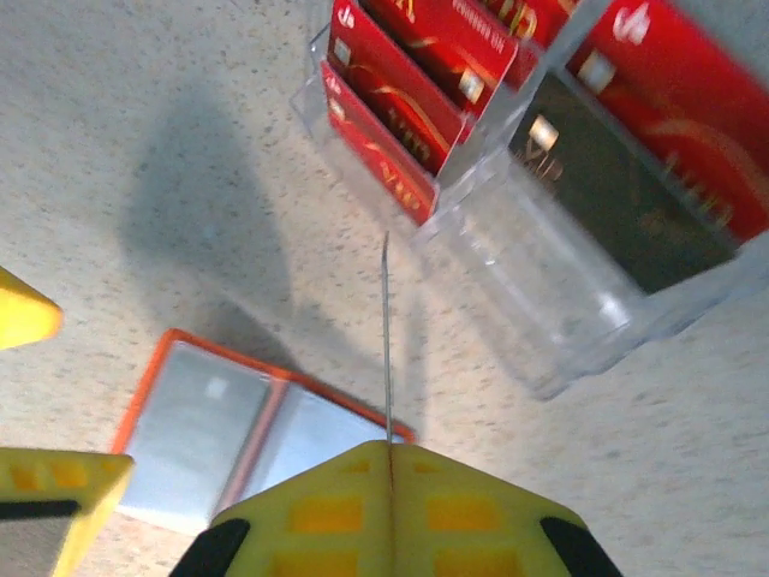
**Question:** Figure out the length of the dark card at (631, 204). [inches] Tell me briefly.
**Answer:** close to 3.4 in

